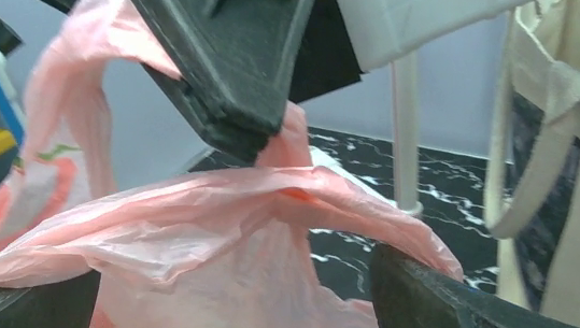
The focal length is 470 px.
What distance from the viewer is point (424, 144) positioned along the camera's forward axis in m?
0.799

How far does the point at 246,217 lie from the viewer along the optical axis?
10.9cm

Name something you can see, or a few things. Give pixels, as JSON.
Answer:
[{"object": "pink film", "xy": [223, 244]}]

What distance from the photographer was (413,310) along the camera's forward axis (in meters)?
0.114

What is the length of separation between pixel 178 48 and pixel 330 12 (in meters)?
0.140

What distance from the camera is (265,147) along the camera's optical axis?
9.8cm

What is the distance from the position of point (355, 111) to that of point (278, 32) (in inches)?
30.24

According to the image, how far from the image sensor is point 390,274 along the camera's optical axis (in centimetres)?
13.2

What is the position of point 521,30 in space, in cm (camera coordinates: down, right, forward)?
(-8.7, 15.2, 32.9)

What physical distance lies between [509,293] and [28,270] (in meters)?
0.507

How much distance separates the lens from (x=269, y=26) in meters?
0.124

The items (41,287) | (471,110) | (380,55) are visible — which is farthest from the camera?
(471,110)

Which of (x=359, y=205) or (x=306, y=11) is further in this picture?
(x=306, y=11)

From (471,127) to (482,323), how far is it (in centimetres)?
73.4

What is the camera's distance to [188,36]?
0.100 meters

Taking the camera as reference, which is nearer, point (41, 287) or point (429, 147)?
point (41, 287)

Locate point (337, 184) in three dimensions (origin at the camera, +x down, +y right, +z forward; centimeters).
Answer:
(0.5, 1.1, 10.9)

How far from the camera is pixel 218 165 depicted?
0.815m
